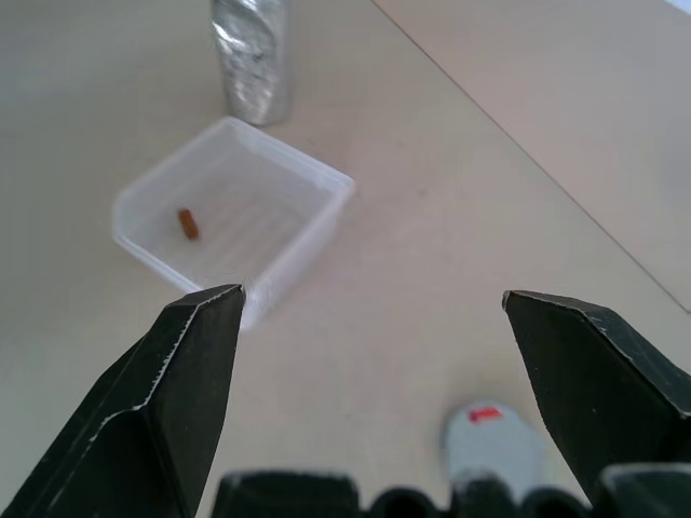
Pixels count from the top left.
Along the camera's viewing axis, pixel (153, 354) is 66 mm out.
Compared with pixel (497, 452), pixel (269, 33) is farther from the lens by 71 mm.
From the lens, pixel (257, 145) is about 286 mm away.
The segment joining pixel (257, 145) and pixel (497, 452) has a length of 232 mm.
